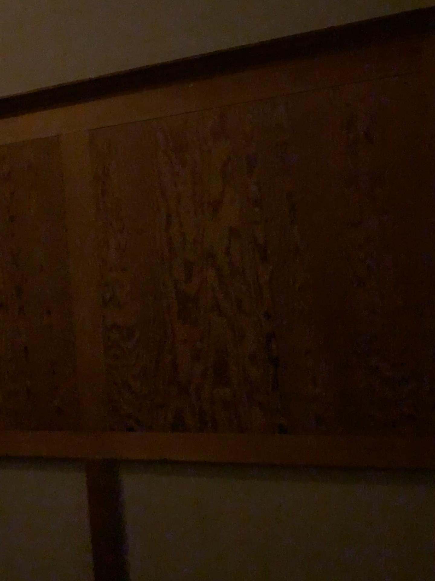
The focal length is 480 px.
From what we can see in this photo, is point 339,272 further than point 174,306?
No

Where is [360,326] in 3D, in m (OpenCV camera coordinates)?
(0.45, 0.13, 1.53)

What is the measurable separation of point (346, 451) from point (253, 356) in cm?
42

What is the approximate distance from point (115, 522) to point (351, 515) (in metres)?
0.85

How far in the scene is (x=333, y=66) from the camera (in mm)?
1534

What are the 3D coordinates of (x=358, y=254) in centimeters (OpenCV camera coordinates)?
(45, -9, 152)

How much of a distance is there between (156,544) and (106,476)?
30 centimetres

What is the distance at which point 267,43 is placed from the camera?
159cm

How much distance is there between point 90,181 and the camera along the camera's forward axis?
5.83ft

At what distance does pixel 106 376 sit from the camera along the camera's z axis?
5.83 ft

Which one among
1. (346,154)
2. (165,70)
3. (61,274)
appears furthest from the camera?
(61,274)

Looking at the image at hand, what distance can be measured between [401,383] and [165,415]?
80 centimetres

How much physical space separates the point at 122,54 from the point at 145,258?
0.75m

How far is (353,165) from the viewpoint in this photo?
1523 millimetres

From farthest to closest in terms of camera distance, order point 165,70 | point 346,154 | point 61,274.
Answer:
point 61,274 > point 165,70 > point 346,154

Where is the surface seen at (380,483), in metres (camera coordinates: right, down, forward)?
(0.53, 0.64, 1.55)

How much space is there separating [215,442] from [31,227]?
1055 mm

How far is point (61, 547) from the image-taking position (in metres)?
1.88

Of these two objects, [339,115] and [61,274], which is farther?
[61,274]

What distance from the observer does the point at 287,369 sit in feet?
5.22

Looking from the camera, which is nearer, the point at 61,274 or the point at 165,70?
the point at 165,70

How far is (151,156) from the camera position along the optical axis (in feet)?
5.62

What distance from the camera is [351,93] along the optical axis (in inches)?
59.9
